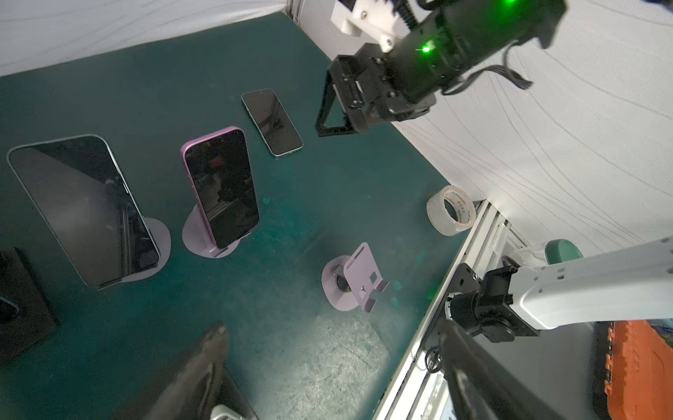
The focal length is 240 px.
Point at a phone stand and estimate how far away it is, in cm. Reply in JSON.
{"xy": [351, 274], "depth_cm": 32.7}
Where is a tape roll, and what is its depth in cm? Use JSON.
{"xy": [452, 194], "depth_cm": 53.6}
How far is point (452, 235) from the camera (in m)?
0.521
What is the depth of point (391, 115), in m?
0.220
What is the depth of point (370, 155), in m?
0.544
